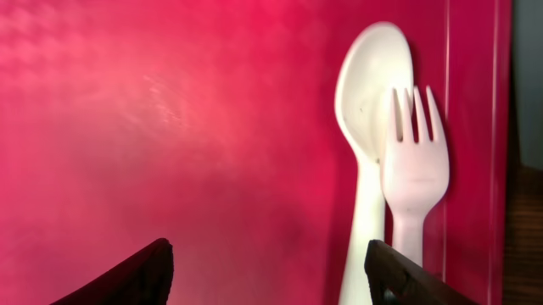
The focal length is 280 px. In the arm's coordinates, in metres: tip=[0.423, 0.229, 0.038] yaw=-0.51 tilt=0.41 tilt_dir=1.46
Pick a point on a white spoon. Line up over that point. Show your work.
White spoon: at (377, 64)
Going straight down, the gripper lands at: (284, 216)
Gap right in the image ≈ 0.041 m
Gap up in the image ≈ 0.071 m
Image right, in the arm's axes = (cos(yaw), sin(yaw)) = (cos(-0.51), sin(-0.51)) = (0.873, -0.488)
Image up, in the arm's axes = (-sin(yaw), cos(yaw)) = (0.488, 0.873)
Move = gap right · image right + gap up · image up = 0.041 · (0.873, -0.488) + 0.071 · (0.488, 0.873) = (0.070, 0.042) m
Goal = tip + move = (0.423, 0.229) + (0.070, 0.042) = (0.493, 0.271) m
Length of the move = √(0.070² + 0.042²) = 0.082 m
Lined up to begin with (within 0.02 m)? 0.082 ≥ 0.02, so no
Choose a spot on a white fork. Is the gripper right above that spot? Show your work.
White fork: at (413, 161)
Going straight down, the gripper lands at: (284, 216)
Gap right in the image ≈ 0.056 m
Gap up in the image ≈ 0.030 m
Image right, in the arm's axes = (cos(yaw), sin(yaw)) = (cos(-0.51), sin(-0.51)) = (0.873, -0.488)
Image up, in the arm's axes = (-sin(yaw), cos(yaw)) = (0.488, 0.873)
Move = gap right · image right + gap up · image up = 0.056 · (0.873, -0.488) + 0.030 · (0.488, 0.873) = (0.064, -0.001) m
Goal = tip + move = (0.423, 0.229) + (0.064, -0.001) = (0.487, 0.228) m
Length of the move = √(0.064² + (-0.001)²) = 0.064 m
Lined up (within 0.02 m)? 0.064 ≥ 0.02, so no
